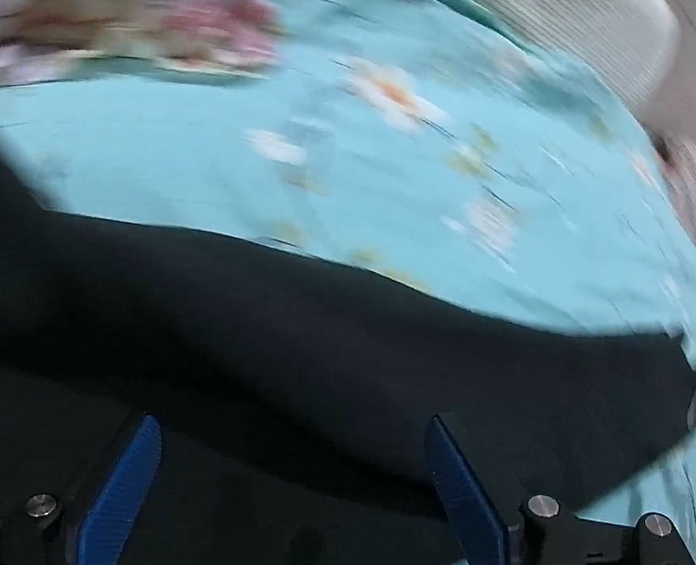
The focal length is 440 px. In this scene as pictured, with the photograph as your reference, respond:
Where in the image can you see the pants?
(230, 351)

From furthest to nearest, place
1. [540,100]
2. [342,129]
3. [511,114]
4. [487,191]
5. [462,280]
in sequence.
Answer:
[540,100]
[511,114]
[487,191]
[342,129]
[462,280]

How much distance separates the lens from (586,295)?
12.97 inches

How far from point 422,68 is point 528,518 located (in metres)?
0.446

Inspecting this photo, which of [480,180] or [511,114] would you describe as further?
[511,114]

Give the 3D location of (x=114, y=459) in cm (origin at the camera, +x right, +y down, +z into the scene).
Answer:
(-4.9, 3.8, 7.7)

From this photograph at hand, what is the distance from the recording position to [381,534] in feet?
0.539

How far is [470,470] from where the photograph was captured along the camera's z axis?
0.279 ft

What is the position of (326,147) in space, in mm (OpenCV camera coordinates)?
(-13, -92, 286)

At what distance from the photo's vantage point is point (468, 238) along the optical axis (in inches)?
12.13

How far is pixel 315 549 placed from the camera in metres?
0.149

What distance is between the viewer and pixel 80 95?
0.212 metres

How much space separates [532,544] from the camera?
0.064 meters

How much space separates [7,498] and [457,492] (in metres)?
0.146

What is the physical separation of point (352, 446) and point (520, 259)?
0.718 feet

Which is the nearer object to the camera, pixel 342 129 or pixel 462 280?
pixel 462 280

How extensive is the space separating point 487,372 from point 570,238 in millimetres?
212

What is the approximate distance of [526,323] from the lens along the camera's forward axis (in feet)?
0.916
